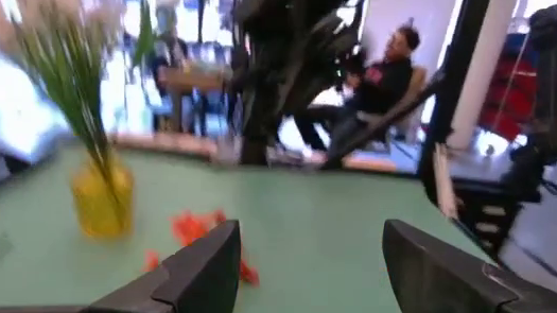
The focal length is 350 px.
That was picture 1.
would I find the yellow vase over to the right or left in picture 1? left
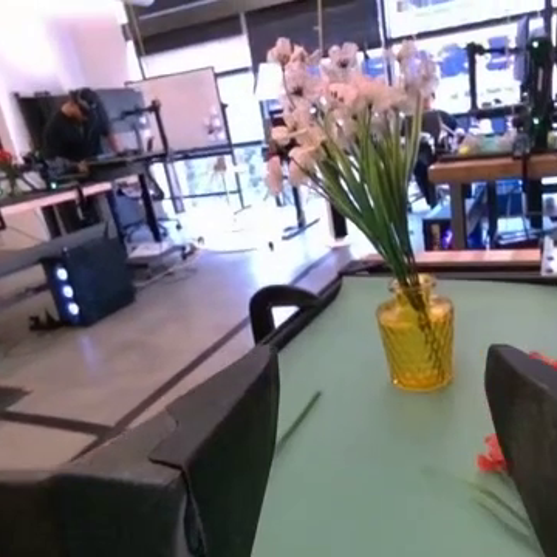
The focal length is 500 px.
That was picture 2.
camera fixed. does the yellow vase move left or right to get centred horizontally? left
